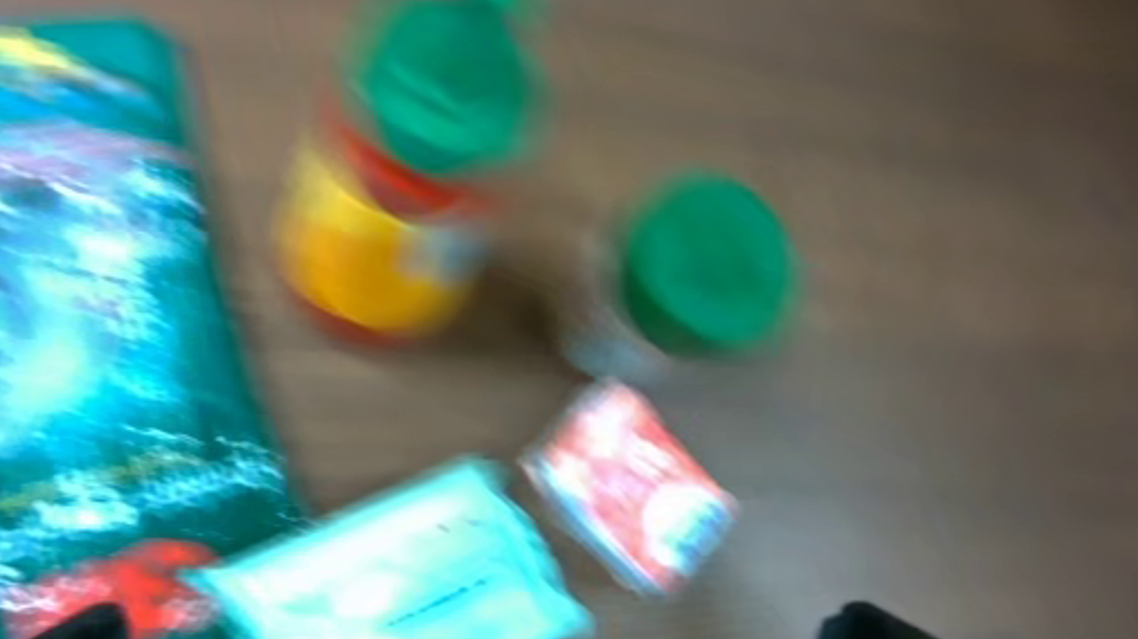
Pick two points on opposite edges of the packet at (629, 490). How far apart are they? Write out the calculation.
Actual size ≈ 5.8 cm
Opposite edges: (580, 540), (677, 443)
Size in pixels = √((677 - 580)² + (540 - 443)²) = 137 px
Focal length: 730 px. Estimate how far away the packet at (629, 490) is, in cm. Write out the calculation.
Distance from the camera = focal length · actual size / size in pixels = 730 · 5.8 / 137 = 30.9 cm
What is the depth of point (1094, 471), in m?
0.413
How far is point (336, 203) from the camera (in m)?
0.201
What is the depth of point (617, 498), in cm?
29.5
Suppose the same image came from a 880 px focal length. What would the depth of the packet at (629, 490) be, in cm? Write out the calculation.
Distance from the camera = focal length · actual size / size in pixels = 880 · 5.8 / 137 = 37.3 cm
